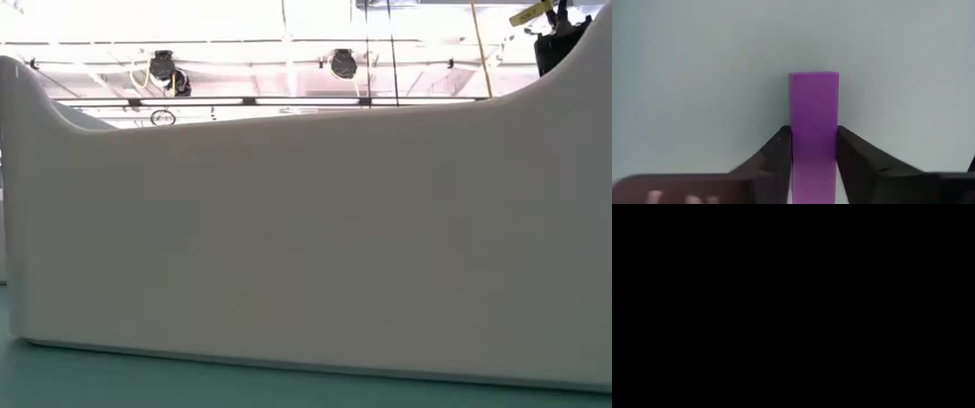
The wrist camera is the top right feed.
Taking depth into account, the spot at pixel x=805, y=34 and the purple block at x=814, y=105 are thirty-seven millimetres apart.
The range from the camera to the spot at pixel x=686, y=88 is ninety-four millimetres.
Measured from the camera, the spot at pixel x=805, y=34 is ninety-six millimetres away.
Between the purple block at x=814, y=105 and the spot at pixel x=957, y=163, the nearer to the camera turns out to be the purple block at x=814, y=105.
